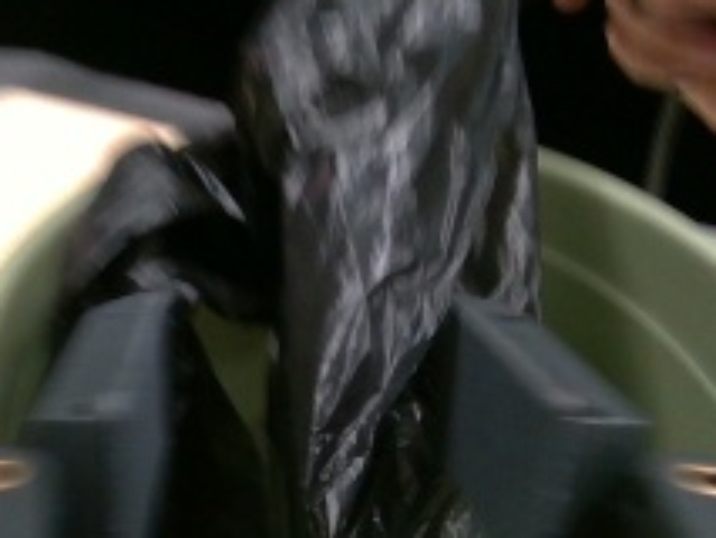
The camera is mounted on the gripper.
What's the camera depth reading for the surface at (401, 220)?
5.5 in, roughly.
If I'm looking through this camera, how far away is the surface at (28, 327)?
Roughly 7.4 in.
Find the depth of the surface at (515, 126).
Its depth is about 6.7 in.
